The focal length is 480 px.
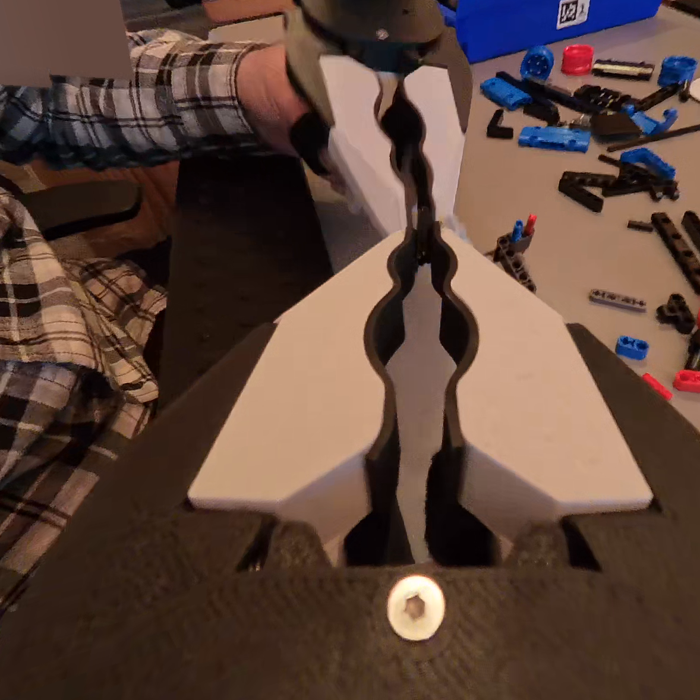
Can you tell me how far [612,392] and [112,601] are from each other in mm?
73

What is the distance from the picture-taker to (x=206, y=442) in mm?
78

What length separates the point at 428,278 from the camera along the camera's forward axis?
0.962 feet

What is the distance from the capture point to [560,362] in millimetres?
82

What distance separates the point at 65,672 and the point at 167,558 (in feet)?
0.04

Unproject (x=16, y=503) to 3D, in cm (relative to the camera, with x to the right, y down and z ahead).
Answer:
(-15.1, 6.7, 26.4)

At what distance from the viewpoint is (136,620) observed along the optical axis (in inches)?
2.39

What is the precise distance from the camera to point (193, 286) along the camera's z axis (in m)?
0.30

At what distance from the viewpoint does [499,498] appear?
71 mm

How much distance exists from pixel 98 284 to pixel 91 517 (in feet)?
1.45

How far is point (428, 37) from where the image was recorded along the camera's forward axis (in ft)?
0.71

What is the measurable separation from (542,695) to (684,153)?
409 mm

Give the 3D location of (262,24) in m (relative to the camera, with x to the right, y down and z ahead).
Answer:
(-0.128, -0.486, 0.673)

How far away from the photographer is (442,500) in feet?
0.70

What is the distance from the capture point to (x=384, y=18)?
0.21 metres

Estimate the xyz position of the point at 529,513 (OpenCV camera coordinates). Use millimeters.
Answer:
(25, 22, 67)
